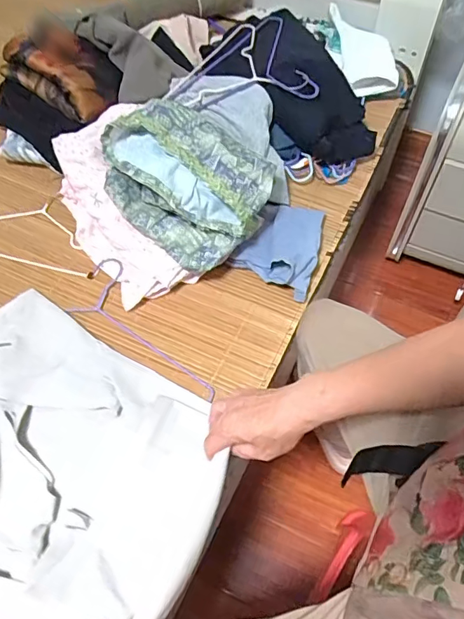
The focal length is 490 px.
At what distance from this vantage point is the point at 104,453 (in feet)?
1.997

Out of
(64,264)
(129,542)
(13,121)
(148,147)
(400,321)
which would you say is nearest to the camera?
(129,542)

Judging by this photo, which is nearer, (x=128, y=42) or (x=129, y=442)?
(x=129, y=442)

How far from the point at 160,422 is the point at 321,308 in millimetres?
257

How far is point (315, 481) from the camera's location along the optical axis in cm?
97.6

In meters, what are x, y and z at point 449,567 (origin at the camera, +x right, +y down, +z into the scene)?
(0.117, 0.139, 0.262)

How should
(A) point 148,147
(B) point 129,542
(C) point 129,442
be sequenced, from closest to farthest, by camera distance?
(B) point 129,542, (C) point 129,442, (A) point 148,147

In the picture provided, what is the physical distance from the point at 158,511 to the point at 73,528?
0.340 feet

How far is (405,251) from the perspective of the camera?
1187 millimetres

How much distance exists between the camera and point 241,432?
19.48 inches

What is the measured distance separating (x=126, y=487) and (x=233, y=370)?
20.0cm

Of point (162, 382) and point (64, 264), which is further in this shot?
point (64, 264)

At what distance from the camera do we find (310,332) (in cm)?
63.8

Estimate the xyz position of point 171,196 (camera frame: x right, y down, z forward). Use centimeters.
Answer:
(-8.1, -15.2, 65.3)

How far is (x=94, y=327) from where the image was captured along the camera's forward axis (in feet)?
2.344

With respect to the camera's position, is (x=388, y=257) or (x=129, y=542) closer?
(x=129, y=542)

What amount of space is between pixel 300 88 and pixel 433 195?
37.5 cm

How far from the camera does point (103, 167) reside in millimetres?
711

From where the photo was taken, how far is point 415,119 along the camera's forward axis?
1354mm

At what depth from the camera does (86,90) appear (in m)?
0.790

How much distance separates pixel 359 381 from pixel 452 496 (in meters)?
0.161

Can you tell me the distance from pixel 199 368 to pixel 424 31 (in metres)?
0.830

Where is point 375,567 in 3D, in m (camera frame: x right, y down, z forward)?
(0.093, 0.167, 0.317)
